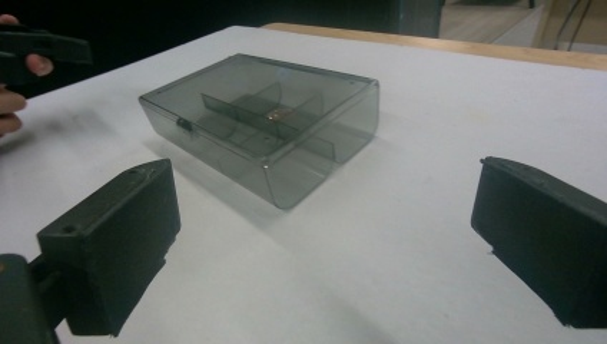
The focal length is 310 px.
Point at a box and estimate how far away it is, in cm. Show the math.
Position in the image: (244, 121)
Edges: (143, 108), (359, 149)
Span in pixels = √((359 - 143)² + (149 - 108)²) = 220 px
Physical span ≈ 19.6 cm
Depth = focal length × physical span / span in pixels = 310 × 19.6 / 220 = 27.6 cm
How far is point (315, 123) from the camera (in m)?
0.20
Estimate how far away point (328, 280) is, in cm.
16.9
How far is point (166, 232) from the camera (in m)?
0.09
